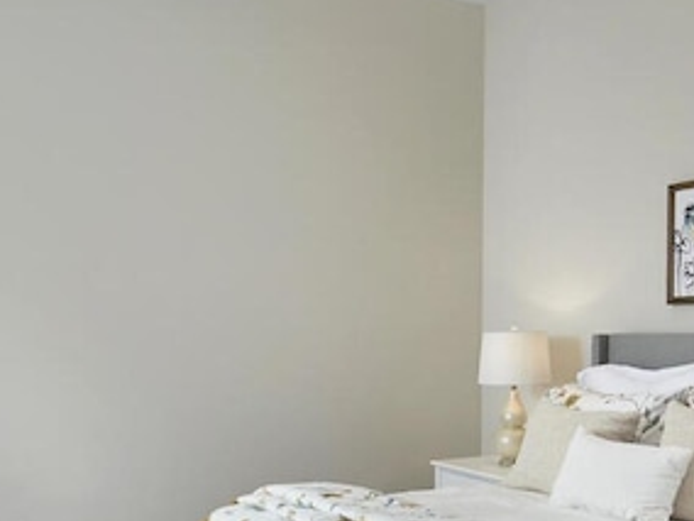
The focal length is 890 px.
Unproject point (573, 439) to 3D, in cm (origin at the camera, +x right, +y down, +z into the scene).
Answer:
(85, 67, 326)

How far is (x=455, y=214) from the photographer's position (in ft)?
16.7

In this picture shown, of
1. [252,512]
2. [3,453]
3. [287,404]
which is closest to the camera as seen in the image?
[252,512]

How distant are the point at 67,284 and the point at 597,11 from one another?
2.83 m

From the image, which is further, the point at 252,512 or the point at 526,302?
the point at 526,302

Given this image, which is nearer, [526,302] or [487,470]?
[487,470]

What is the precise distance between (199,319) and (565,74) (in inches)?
87.6

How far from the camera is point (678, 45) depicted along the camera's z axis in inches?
158

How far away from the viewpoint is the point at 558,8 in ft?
15.5

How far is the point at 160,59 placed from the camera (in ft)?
14.0

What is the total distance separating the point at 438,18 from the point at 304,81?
960mm

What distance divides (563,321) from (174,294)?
6.43 ft

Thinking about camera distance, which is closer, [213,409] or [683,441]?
[683,441]

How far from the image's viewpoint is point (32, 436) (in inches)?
151

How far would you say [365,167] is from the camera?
4.81m

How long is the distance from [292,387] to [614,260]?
1704 mm

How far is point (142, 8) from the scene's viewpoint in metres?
4.25

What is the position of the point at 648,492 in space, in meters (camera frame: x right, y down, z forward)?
(0.98, 0.75, 2.80)

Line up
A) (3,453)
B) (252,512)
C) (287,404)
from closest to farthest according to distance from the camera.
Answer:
(252,512), (3,453), (287,404)

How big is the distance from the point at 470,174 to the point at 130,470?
2.51 meters

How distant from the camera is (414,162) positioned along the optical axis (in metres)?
4.97

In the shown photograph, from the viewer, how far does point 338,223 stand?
4.70 meters

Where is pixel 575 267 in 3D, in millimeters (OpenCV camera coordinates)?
(1153, 47, 4495)
